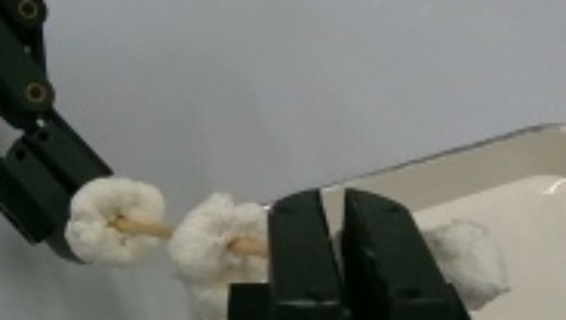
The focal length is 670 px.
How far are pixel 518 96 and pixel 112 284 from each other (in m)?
0.167

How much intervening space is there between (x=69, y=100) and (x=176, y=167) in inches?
2.24

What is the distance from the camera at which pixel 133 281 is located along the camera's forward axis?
20.9 cm

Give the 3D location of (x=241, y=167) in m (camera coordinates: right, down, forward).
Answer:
(-0.015, 0.003, 0.238)

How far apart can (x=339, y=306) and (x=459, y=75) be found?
0.211m

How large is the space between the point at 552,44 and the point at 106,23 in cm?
18.8

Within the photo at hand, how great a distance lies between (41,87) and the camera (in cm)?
17.4

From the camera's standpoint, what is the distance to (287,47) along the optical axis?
28.0 centimetres

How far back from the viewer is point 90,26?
0.290 m

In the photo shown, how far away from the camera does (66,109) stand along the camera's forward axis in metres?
0.257

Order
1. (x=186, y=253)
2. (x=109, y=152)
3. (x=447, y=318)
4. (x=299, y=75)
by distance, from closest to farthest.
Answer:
(x=447, y=318) < (x=186, y=253) < (x=109, y=152) < (x=299, y=75)

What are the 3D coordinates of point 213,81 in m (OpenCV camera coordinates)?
(-0.028, -0.031, 0.268)

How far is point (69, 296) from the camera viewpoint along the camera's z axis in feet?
0.671

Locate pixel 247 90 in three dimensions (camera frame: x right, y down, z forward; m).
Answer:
(-0.014, -0.027, 0.264)

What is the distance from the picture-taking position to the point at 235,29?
0.288 m

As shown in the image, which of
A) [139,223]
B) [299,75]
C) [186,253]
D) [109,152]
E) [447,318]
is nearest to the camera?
[447,318]

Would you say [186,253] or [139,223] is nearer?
[186,253]

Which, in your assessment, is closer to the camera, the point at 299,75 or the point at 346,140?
the point at 346,140

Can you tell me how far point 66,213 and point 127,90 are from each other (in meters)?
0.102

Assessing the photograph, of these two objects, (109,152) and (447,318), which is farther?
(109,152)

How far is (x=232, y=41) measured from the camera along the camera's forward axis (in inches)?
11.15

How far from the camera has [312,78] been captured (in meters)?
0.269

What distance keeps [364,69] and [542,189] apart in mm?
84
